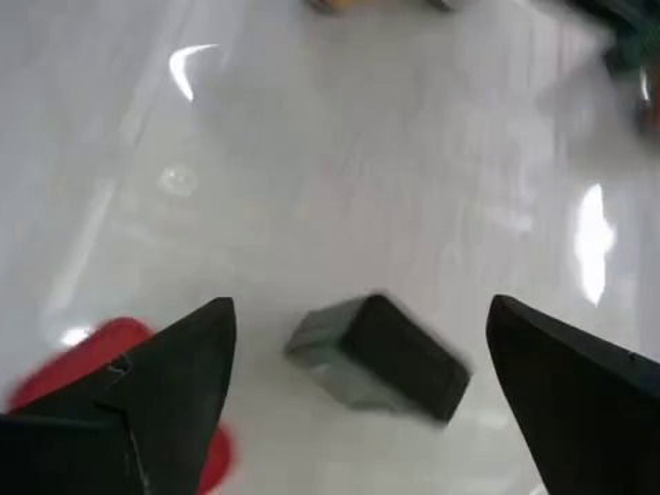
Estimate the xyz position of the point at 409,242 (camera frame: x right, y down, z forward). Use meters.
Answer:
(0.051, -0.003, 0.288)

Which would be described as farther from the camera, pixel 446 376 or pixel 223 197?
pixel 223 197

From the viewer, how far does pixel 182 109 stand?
252mm

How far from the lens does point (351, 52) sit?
306 millimetres

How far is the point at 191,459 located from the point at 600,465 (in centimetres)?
6.9

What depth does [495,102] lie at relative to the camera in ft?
1.142

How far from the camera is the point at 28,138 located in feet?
0.719

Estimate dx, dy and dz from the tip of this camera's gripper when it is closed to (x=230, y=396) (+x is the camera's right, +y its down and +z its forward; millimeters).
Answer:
(-61, 58, 120)

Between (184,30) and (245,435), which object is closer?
(245,435)

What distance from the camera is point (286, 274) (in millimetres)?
255

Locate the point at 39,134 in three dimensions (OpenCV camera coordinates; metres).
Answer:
(-0.145, -0.057, 0.222)

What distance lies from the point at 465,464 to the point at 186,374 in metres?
0.248

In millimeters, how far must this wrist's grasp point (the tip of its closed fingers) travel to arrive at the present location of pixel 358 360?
65

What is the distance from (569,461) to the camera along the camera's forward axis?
0.257ft

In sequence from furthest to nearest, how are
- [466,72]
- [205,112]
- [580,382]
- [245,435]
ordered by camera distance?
1. [466,72]
2. [205,112]
3. [245,435]
4. [580,382]

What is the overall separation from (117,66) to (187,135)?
0.172 ft

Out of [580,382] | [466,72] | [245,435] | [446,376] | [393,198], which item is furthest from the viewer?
[466,72]

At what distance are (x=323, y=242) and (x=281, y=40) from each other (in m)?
0.135

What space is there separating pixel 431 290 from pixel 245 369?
0.413ft

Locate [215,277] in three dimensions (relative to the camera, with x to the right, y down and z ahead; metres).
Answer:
(-0.061, 0.016, 0.240)

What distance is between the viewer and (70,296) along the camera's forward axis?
0.698 feet

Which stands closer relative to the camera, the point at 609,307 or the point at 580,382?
the point at 580,382

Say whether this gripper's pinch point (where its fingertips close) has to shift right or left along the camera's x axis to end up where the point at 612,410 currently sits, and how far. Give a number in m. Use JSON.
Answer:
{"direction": "right", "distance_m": 0.033}

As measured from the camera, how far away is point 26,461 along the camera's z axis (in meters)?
0.041

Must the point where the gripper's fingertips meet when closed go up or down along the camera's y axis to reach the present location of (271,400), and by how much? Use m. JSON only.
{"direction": "down", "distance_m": 0.063}

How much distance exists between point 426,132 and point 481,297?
120 mm

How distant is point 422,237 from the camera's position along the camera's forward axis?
0.293 m
